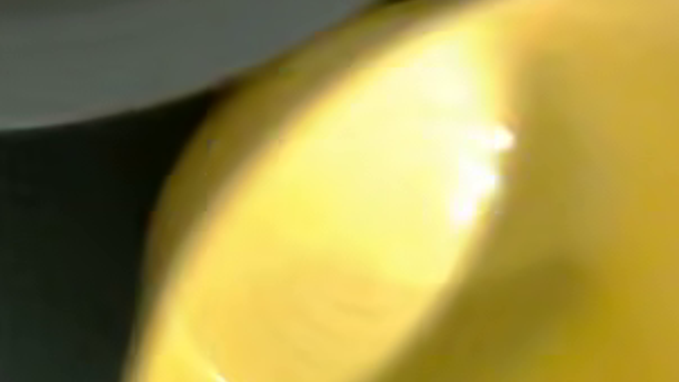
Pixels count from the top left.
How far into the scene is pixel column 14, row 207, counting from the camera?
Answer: Pixel column 14, row 207 sits about 11.5 centimetres away.
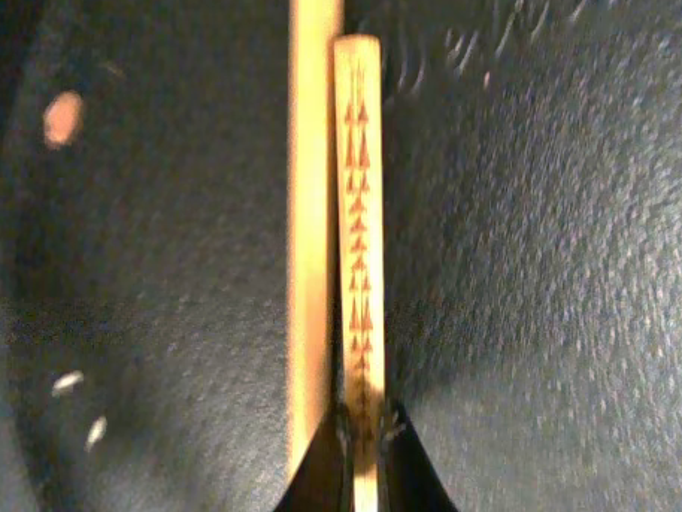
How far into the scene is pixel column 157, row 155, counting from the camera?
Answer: Pixel column 157, row 155 sits about 10.1 centimetres away.
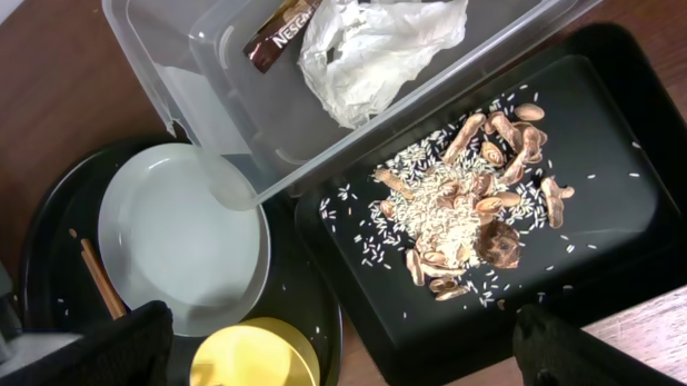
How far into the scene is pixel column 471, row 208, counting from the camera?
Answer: Pixel column 471, row 208 sits about 29.7 centimetres away.
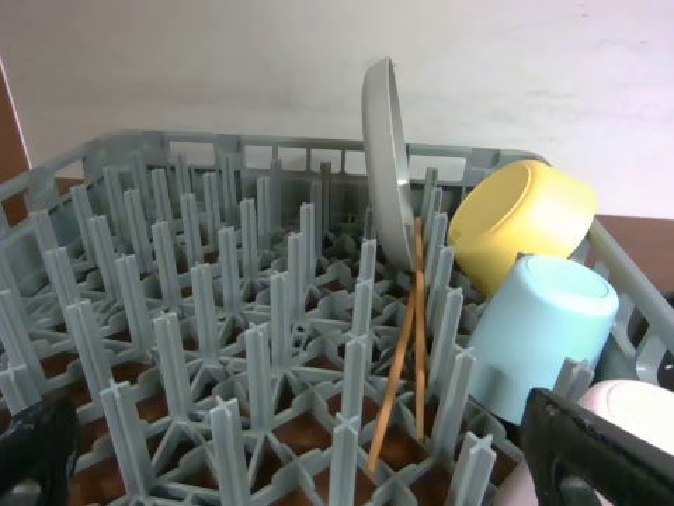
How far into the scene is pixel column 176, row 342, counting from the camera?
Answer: Pixel column 176, row 342 sits about 25.0 centimetres away.
